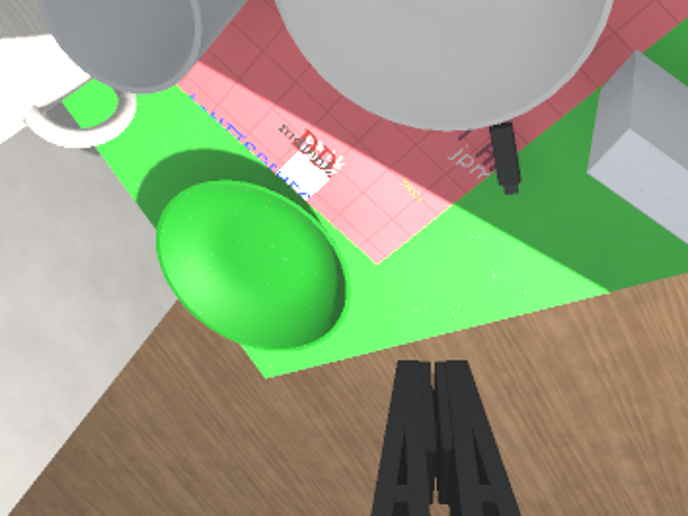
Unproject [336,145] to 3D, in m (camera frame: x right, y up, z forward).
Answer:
(-0.004, 0.066, 0.482)

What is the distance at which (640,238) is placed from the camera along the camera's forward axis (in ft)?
1.49

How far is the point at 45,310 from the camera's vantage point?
767 mm

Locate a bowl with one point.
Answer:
(447,2)

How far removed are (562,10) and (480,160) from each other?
10.2 cm

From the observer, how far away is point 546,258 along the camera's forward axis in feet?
1.58

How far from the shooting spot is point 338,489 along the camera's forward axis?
2109mm

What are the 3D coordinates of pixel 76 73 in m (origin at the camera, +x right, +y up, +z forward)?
(-0.143, 0.100, 0.449)

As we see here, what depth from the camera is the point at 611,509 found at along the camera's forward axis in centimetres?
183.9

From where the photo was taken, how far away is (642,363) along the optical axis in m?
1.58

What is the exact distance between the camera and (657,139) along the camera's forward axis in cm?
33.3

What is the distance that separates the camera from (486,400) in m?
1.77

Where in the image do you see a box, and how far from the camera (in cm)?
(669,152), 33.0 cm

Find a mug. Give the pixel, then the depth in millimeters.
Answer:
[10,41], 397 millimeters
